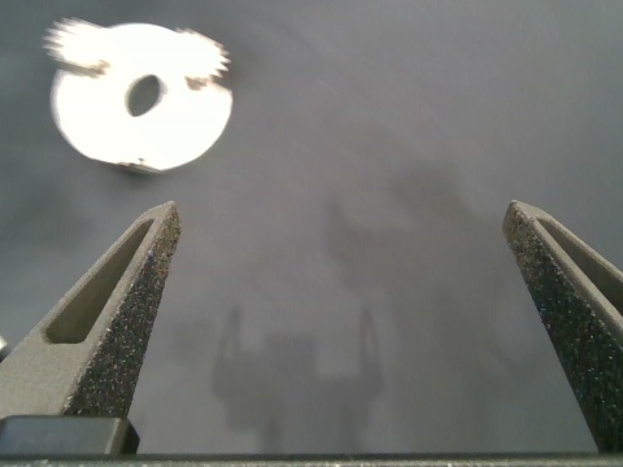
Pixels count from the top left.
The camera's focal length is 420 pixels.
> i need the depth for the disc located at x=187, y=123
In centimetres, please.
36.1
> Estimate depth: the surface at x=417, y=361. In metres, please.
0.336
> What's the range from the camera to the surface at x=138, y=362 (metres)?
0.094
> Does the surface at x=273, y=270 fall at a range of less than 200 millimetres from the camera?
No
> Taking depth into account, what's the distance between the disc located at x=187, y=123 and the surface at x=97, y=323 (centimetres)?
31.0
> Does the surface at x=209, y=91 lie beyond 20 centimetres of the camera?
Yes
